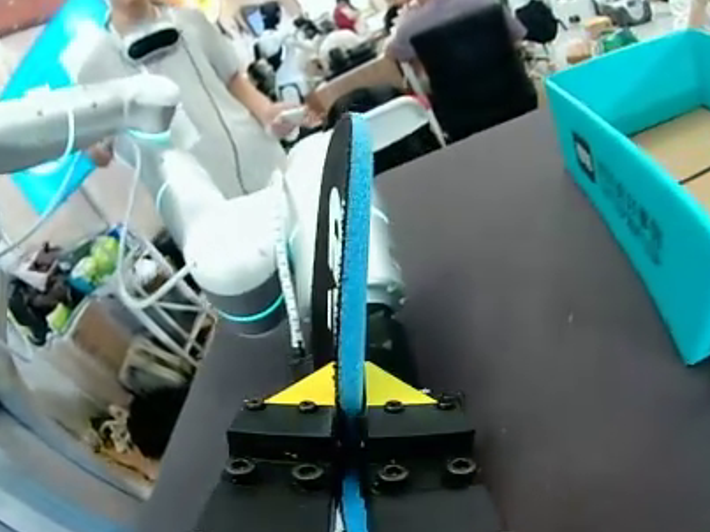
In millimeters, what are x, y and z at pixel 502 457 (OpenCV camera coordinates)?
(123, 164, 265)

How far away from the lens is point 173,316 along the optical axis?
6.563 feet

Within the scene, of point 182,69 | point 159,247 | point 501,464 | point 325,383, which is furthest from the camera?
point 159,247

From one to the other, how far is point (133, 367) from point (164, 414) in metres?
0.302

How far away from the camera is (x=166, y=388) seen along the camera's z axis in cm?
168.0

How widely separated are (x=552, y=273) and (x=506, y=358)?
0.113 m

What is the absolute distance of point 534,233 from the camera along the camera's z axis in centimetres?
42.7

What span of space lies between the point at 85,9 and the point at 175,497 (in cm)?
152.6

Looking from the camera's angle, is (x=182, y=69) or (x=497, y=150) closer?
(x=497, y=150)

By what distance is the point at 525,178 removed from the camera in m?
0.508

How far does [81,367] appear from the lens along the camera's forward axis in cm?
160.0

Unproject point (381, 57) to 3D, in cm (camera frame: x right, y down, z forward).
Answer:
(17.8, -137.0, 216.6)

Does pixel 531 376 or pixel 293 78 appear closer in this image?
pixel 531 376

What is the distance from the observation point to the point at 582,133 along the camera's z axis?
336 mm

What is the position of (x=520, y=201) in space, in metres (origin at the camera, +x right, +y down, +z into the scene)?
(0.234, -0.087, 0.480)

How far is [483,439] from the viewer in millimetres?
287

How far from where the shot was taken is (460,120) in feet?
5.083

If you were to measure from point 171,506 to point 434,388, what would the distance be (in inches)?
14.89

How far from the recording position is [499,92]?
141.7 cm

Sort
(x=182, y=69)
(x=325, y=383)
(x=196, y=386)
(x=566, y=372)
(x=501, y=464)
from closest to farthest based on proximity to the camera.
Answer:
(x=325, y=383), (x=501, y=464), (x=566, y=372), (x=196, y=386), (x=182, y=69)

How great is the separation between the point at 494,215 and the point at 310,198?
0.922ft

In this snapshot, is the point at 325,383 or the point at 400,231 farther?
the point at 400,231

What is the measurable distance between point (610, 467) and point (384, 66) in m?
2.423
